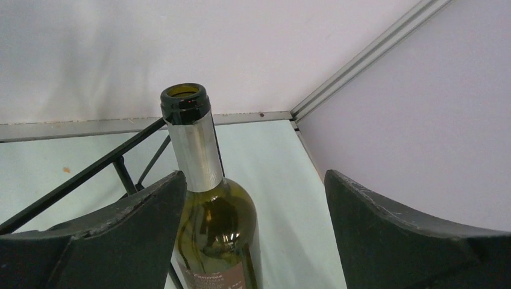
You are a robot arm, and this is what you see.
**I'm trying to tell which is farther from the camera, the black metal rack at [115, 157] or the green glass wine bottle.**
the green glass wine bottle

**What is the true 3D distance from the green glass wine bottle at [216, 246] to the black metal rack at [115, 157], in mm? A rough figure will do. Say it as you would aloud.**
ninety-eight millimetres

